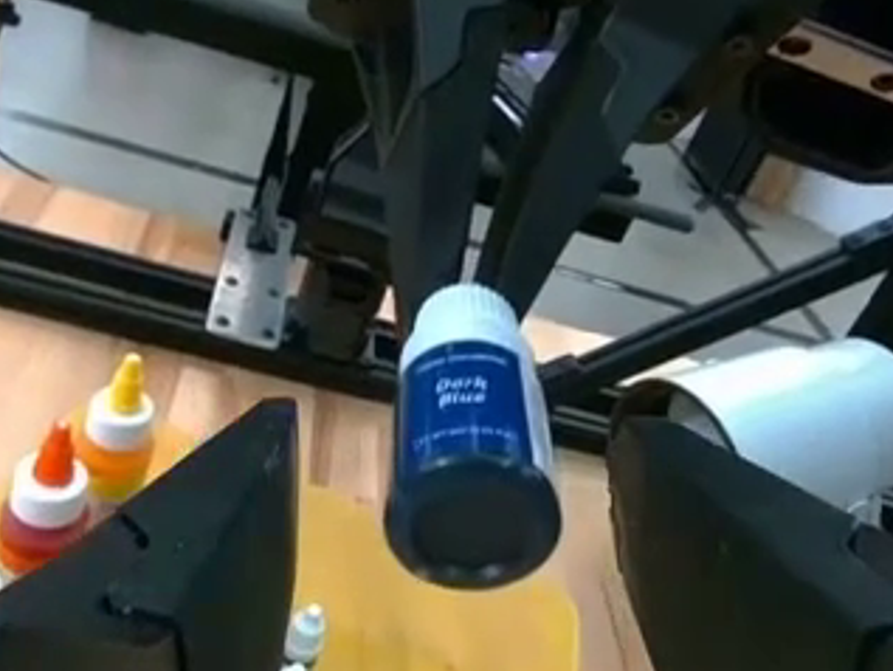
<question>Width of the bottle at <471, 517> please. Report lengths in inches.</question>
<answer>Approximately 0.6 in</answer>
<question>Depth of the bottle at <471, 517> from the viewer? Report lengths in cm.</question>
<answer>Approximately 9.3 cm</answer>
